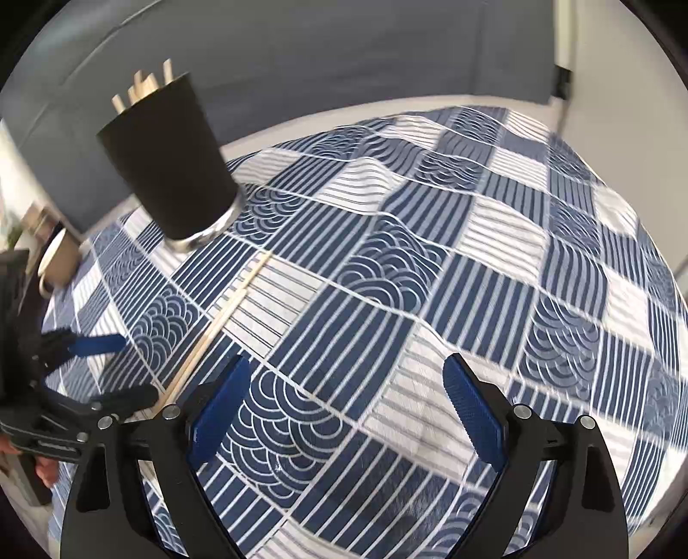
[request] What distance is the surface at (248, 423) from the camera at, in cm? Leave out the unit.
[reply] 14.5
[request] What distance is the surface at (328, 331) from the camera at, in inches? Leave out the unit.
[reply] 6.8
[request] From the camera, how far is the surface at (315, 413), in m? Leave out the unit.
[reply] 0.145
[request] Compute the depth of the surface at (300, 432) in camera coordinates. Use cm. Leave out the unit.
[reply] 14.0
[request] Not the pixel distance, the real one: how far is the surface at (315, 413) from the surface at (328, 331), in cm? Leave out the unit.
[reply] 5.5
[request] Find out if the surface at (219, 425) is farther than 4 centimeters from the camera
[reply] yes
